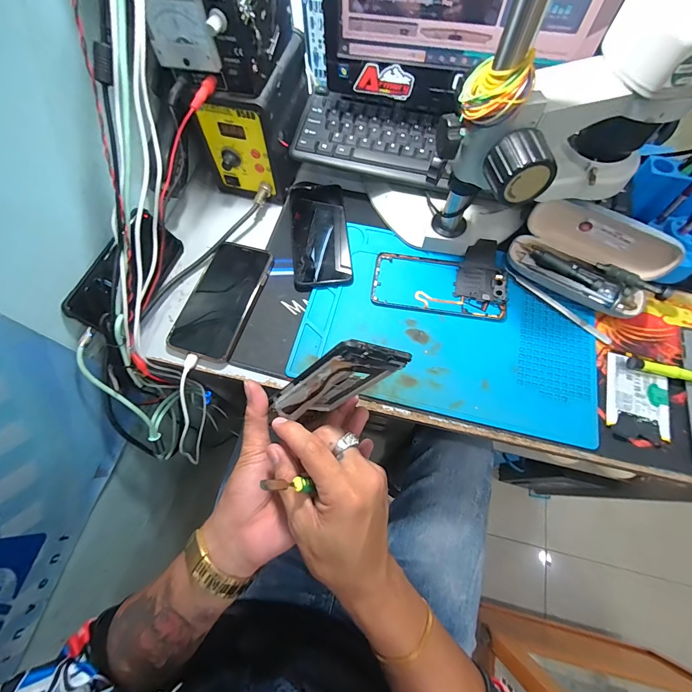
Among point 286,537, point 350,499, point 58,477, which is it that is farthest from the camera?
point 58,477

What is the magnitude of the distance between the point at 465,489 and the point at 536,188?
1.287ft

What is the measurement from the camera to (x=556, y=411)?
366mm

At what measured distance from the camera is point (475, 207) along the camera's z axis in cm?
44.4

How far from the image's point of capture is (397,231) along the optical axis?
1.501 feet

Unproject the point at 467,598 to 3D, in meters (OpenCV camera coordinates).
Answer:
(0.154, 0.321, 0.430)

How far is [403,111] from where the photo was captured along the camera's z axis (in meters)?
0.46

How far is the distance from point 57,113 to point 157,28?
0.13 m

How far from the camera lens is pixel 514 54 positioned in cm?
26.0

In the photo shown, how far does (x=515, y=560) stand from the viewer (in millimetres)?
958

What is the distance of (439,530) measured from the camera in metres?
0.46

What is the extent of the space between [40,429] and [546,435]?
0.53 m

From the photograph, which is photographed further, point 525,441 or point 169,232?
point 169,232

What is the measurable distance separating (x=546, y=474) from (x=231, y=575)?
0.76 metres

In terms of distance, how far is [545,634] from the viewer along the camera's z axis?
0.84 metres

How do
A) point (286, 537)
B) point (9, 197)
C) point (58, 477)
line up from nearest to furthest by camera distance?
point (286, 537), point (9, 197), point (58, 477)

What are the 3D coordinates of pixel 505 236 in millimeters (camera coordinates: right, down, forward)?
(208, -143, 442)

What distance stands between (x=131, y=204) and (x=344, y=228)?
246 millimetres

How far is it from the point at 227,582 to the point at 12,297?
37.2 cm

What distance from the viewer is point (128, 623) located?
0.951 feet

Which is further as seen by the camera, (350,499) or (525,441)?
(525,441)

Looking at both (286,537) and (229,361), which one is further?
(229,361)

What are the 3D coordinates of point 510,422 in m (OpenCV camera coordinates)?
(0.177, 0.083, 0.363)
